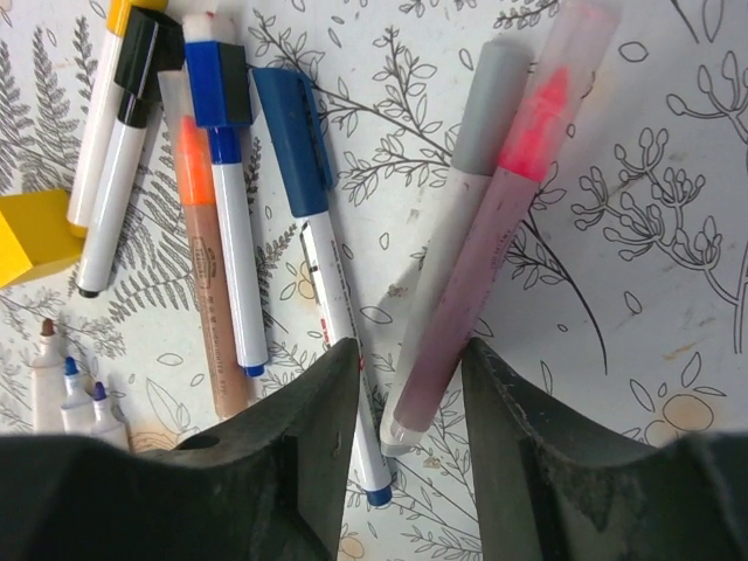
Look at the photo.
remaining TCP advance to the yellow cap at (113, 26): 71 millimeters
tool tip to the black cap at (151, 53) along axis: 62 millimeters
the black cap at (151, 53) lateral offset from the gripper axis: 74 millimeters to the left
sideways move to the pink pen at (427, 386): 5 millimeters to the right
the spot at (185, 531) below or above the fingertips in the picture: below
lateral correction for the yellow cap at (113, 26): left
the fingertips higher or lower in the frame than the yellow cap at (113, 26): lower
